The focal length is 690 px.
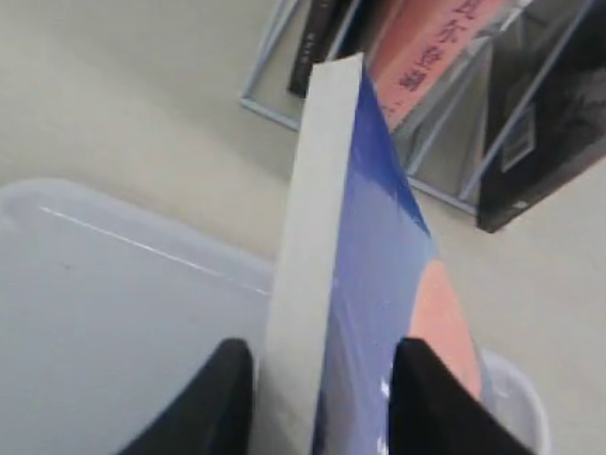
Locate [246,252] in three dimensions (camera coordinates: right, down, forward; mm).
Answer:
(-26, 11, 319)

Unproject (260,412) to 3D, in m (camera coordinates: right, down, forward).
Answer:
(-0.006, 0.027, 0.104)

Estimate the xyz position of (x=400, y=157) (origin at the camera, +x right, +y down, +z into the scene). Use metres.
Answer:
(0.053, -0.038, 0.370)

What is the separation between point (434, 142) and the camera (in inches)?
15.34

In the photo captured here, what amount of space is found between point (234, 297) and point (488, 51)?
0.249 metres

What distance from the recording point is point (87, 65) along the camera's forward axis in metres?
0.347

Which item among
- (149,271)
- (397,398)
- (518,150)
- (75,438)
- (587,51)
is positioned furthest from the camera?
(518,150)

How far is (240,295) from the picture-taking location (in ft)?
1.006

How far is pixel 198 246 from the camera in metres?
0.311

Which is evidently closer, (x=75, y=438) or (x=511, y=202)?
(x=75, y=438)

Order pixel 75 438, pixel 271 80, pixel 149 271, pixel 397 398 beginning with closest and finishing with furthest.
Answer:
pixel 397 398 → pixel 75 438 → pixel 149 271 → pixel 271 80

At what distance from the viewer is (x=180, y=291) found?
301 millimetres

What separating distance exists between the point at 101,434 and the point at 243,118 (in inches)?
6.63

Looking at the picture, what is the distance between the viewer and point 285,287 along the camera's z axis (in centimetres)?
11.2

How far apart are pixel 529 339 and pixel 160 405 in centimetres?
18.1

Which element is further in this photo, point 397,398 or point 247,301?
point 247,301

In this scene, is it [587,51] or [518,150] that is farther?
[518,150]

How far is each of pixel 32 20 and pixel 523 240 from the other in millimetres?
279

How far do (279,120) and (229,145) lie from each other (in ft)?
0.108

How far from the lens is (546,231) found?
0.381 m

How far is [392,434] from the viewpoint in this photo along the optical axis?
0.376ft

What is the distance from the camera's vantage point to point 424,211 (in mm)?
362

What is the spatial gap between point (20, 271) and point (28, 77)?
0.102 m
